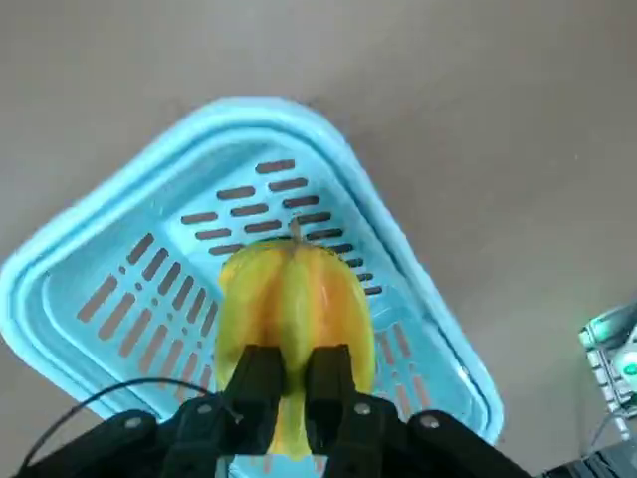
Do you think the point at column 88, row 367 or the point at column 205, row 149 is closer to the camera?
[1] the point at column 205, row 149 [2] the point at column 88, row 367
[1]
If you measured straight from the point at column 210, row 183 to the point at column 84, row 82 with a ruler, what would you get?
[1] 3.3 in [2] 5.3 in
[2]
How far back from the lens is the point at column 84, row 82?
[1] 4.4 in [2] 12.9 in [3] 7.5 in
[2]
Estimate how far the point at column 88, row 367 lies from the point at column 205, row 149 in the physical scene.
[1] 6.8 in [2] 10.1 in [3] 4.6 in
[1]
